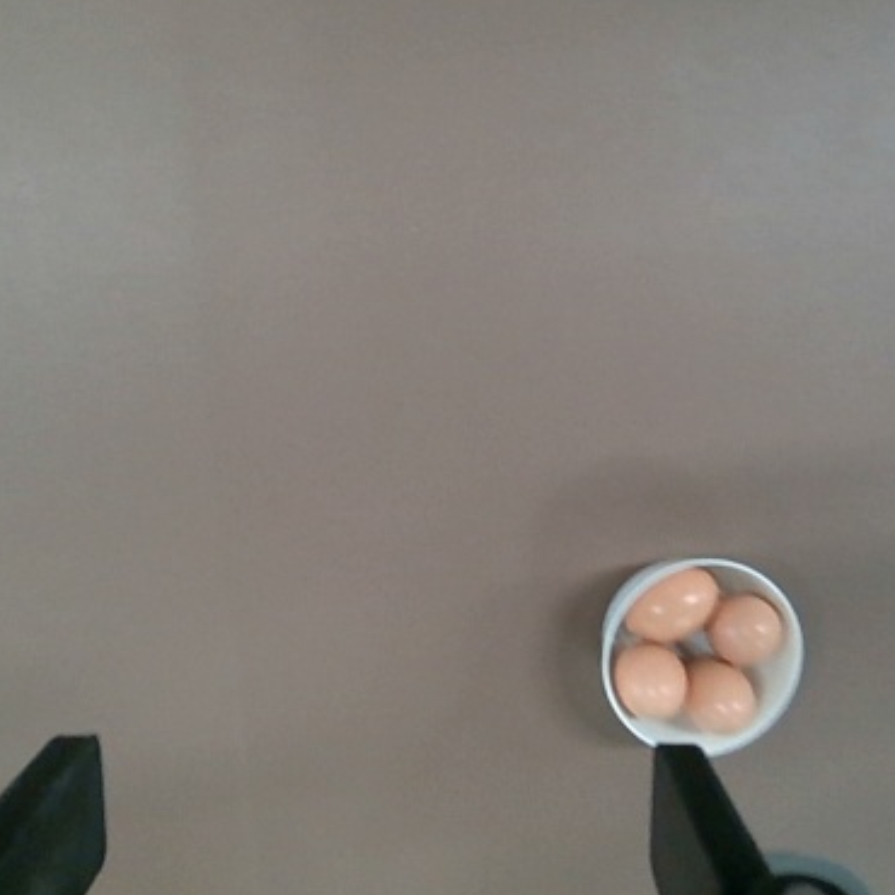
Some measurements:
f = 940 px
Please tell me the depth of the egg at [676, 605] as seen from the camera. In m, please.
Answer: 0.541 m
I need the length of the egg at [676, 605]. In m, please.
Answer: 0.055 m
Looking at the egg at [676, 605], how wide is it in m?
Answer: 0.035 m
